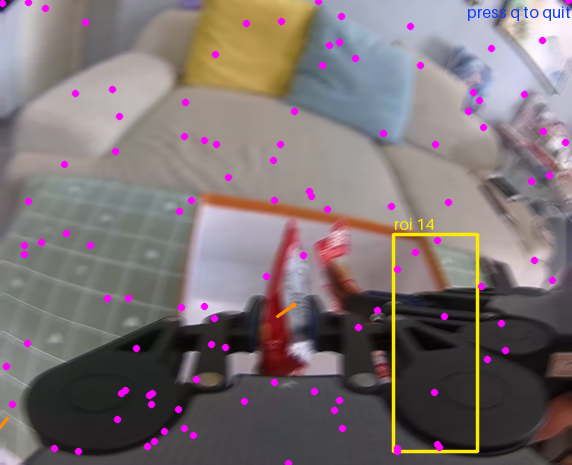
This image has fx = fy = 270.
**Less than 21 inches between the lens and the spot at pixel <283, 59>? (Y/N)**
N

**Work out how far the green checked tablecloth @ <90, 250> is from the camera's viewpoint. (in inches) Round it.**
11 inches

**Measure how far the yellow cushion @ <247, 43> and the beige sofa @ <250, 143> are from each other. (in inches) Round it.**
18 inches

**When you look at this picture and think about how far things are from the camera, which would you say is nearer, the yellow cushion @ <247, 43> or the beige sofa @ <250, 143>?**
the beige sofa

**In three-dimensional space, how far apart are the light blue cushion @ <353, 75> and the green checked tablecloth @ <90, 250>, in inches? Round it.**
34 inches

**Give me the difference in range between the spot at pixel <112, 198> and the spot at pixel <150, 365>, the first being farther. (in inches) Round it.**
12 inches

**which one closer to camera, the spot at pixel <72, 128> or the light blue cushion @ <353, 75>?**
the spot at pixel <72, 128>

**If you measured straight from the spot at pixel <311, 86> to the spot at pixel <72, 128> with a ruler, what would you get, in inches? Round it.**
28 inches

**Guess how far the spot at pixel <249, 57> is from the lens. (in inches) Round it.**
29 inches

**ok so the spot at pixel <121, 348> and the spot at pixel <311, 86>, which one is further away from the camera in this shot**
the spot at pixel <311, 86>

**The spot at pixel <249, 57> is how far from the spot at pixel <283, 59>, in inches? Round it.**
5 inches

